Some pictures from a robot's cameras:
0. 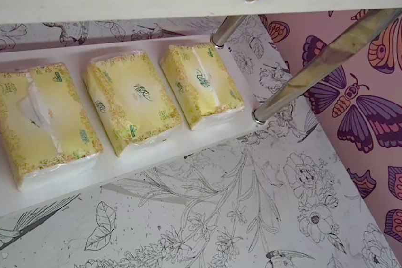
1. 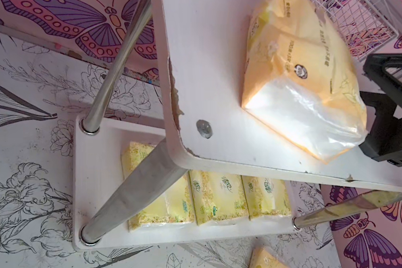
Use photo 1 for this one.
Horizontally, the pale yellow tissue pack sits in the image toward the right.
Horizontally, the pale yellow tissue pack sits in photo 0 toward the left.
